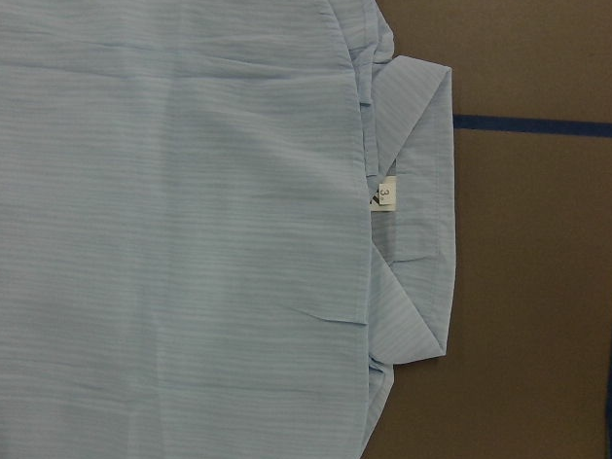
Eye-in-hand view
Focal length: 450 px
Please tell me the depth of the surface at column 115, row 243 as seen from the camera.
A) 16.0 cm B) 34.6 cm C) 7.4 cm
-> B
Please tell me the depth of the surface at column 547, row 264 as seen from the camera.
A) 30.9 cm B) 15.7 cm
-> A
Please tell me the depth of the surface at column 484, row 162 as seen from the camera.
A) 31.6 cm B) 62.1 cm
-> A
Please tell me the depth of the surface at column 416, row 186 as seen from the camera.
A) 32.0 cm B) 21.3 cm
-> A
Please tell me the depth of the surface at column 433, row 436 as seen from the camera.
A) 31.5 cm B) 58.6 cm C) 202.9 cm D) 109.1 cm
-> A
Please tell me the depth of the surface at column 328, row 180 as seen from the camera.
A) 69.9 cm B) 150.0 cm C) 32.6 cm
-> C
